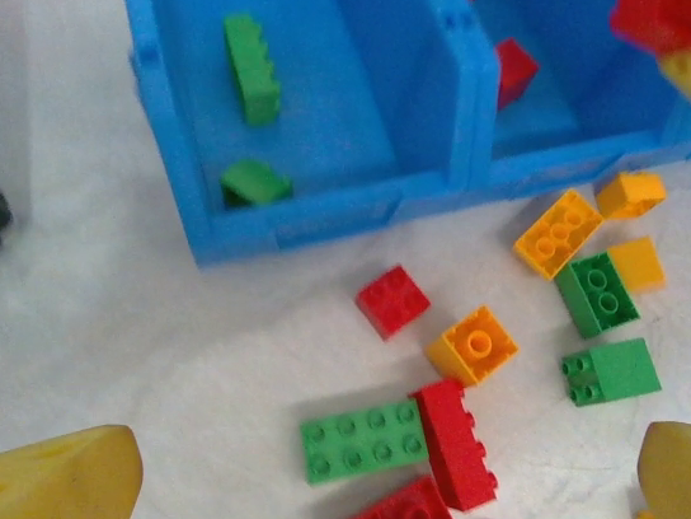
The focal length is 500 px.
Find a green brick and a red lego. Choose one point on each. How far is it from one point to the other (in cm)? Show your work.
Green brick: pixel (375, 439), depth ≈ 25.9 cm
Red lego: pixel (465, 482), depth ≈ 24.8 cm
Offset across the image ≈ 4.9 cm
Depth offset = 25.9 − 24.8 = 1.1 cm
Straight-line distance = √(offset across the image² + depth offset²) = √(4.9² + 1.1²) = 5.0 cm
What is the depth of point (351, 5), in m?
0.36
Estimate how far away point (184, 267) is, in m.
0.29
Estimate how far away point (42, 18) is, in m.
0.33
